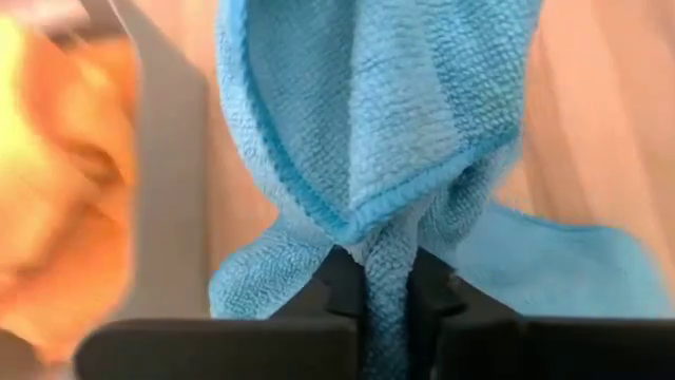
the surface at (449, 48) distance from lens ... 8.0 centimeters
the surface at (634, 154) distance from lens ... 15.8 centimeters
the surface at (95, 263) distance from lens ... 14.6 centimeters
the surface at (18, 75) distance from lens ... 13.2 centimeters
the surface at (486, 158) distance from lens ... 8.5 centimeters
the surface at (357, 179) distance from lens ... 8.0 centimeters
